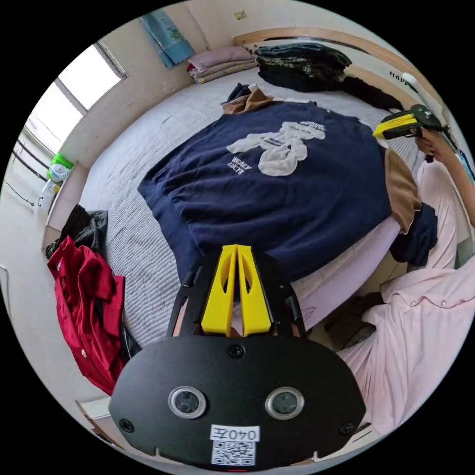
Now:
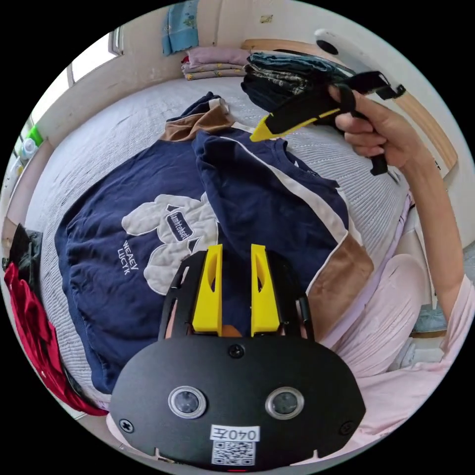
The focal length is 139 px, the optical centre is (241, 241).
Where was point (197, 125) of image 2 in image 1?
[249, 102]
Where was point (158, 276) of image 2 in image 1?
[271, 165]
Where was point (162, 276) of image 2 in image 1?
[275, 165]
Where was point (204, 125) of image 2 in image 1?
[254, 101]
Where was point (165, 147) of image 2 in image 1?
[231, 117]
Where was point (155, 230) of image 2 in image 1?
[258, 145]
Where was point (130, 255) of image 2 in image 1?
[241, 163]
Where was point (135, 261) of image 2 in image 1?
[247, 164]
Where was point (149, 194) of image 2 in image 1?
[239, 136]
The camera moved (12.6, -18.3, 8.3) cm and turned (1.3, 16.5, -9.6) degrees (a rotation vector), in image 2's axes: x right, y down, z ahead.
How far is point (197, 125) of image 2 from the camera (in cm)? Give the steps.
Match in image 1: (249, 102)
Lens distortion: too large to triangulate
Depth ≈ 28.5 cm
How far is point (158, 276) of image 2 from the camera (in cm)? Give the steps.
Match in image 1: (271, 165)
Lens distortion: too large to triangulate
Depth ≈ 17.1 cm
